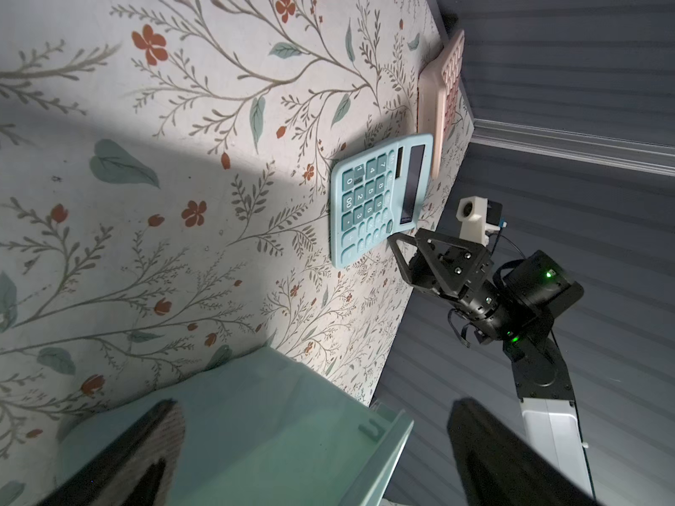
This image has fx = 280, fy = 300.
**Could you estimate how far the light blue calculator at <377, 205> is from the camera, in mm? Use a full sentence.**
From the viewpoint of this photo, the light blue calculator at <377, 205> is 330 mm away.

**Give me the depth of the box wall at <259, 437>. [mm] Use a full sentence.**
Relative to the camera, the box wall at <259, 437> sits at a depth of 171 mm.

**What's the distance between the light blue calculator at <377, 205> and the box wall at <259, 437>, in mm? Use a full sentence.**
The segment joining the light blue calculator at <377, 205> and the box wall at <259, 437> has a length of 242 mm.

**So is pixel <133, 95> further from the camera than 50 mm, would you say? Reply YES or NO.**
YES.

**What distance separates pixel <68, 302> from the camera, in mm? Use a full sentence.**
The range from the camera to pixel <68, 302> is 129 mm.

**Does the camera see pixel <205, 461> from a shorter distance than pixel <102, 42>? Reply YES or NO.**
NO.

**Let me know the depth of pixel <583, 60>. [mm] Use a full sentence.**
In camera coordinates, pixel <583, 60> has a depth of 395 mm.

